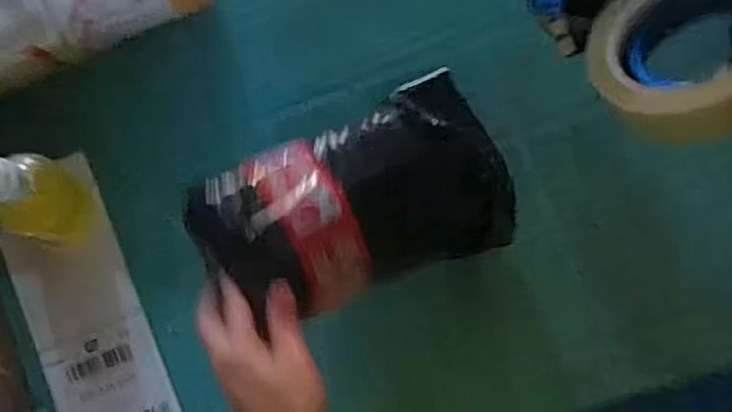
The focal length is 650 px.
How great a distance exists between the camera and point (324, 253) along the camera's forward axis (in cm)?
42.1

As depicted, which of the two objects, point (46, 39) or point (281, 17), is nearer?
point (46, 39)

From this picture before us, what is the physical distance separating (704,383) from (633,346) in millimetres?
50

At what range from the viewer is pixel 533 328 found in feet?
1.78

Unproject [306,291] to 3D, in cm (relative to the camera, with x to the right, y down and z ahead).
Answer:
(-3.9, 5.5, 41.2)

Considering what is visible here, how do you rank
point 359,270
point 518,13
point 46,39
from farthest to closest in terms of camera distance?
point 518,13, point 46,39, point 359,270

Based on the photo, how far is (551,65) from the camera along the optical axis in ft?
1.83

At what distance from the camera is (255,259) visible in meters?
0.40

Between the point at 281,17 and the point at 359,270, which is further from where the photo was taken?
the point at 281,17

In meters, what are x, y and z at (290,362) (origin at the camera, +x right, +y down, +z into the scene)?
(-0.045, 0.092, 0.377)

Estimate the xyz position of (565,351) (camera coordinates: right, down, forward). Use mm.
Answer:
(149, 115, 536)

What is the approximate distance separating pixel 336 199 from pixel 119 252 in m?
0.21

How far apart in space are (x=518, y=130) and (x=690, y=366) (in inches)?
8.37

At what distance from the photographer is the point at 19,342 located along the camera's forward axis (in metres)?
0.50

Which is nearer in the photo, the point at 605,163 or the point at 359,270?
the point at 359,270

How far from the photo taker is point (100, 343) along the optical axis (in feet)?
1.67

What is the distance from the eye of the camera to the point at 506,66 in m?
0.56

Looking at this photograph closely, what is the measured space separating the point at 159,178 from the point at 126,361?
157mm

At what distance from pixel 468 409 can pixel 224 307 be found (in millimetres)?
231

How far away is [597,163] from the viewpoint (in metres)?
0.55

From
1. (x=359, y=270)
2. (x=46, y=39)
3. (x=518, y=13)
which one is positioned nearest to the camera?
(x=359, y=270)

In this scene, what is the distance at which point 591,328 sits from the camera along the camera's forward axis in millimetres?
537

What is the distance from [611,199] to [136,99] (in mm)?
382
